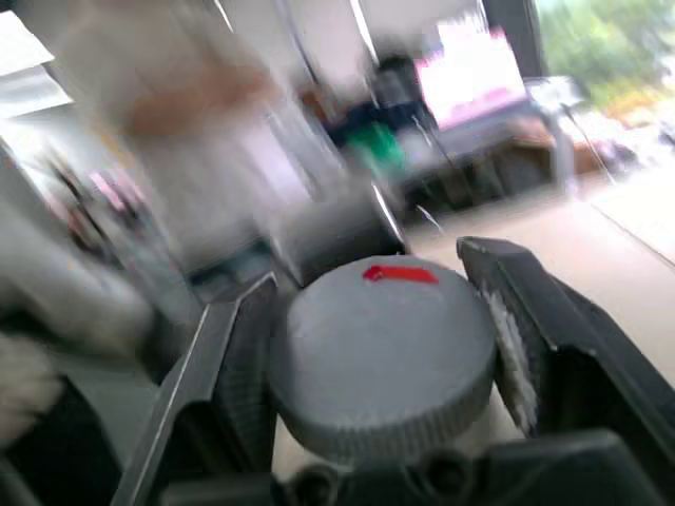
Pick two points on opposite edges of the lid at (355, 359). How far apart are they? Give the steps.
Actual size ≈ 4.2 cm
Endpoints: (270, 359), (494, 359)
Apparent size = 494 - 270 = 224 px
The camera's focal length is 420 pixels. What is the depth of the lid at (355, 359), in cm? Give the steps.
Depth = focal length · actual size / apparent size = 420 · 4.2 / 224 = 7.9 cm
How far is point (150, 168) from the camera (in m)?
1.01
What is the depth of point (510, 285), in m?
0.07
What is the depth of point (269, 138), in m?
1.23
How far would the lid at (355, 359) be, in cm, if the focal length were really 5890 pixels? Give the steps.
Depth = focal length · actual size / apparent size = 5890 · 4.2 / 224 = 110.4 cm
